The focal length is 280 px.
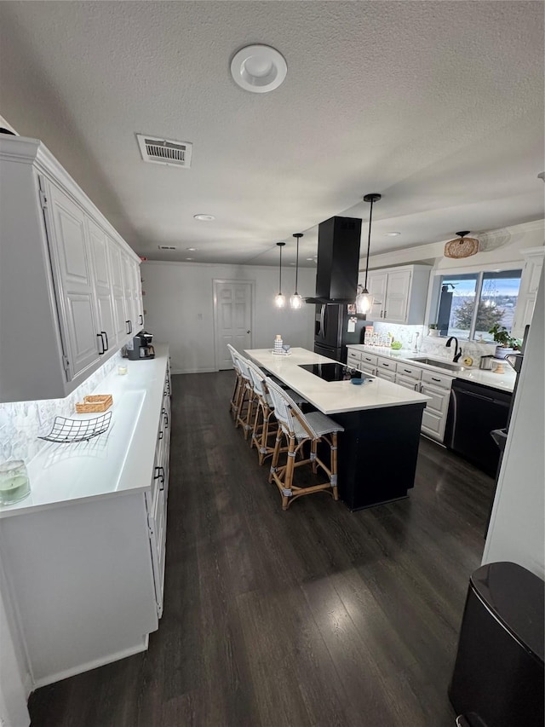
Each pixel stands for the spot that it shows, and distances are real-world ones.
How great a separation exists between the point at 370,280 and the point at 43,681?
5.68 meters

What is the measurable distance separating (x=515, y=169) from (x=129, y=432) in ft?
9.81

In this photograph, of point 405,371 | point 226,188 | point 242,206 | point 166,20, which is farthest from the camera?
point 405,371

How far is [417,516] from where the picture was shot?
2.32 metres

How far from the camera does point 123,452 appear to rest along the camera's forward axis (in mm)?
1603

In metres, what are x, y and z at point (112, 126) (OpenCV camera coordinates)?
(-0.77, -1.14, 1.36)

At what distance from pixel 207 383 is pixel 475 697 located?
5368 mm

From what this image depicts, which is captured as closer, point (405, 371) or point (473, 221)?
point (473, 221)

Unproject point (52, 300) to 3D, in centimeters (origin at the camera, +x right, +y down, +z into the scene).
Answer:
(-80, -23, 103)

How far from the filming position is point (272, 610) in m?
1.61

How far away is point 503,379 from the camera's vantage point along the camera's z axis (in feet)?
9.85

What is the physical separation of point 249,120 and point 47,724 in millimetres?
2730

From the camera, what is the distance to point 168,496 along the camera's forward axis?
2551 mm

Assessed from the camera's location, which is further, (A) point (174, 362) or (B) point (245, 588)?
(A) point (174, 362)

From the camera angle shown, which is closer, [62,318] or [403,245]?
[62,318]

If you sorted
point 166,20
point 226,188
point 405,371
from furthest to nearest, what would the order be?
point 405,371 > point 226,188 > point 166,20

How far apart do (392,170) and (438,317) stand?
3092mm

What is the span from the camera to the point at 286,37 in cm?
88

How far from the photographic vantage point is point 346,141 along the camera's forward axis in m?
1.47

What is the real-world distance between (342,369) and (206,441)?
1.89 m

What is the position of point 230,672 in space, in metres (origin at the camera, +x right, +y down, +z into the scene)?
(-0.20, 1.45, 1.33)

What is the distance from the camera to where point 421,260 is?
4.39 meters

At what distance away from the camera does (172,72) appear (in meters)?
1.03
